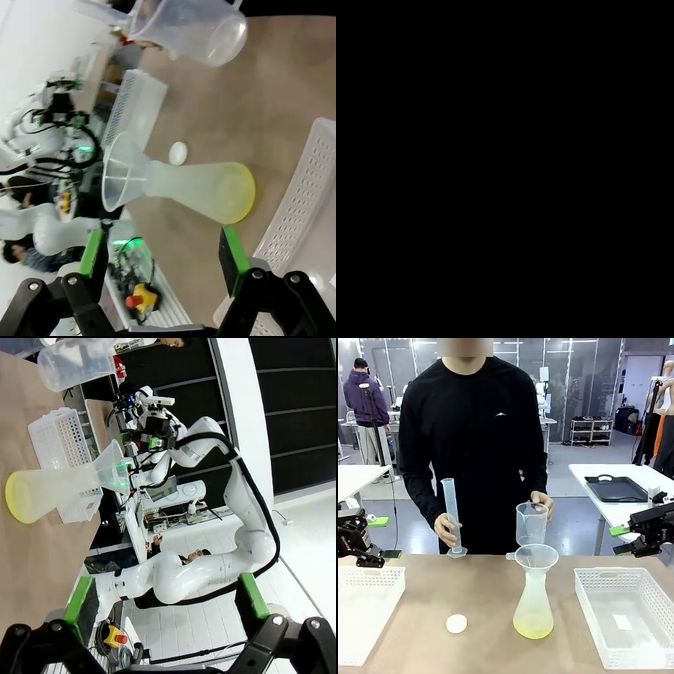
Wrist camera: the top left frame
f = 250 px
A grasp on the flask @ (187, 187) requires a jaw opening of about 2.9 inches.
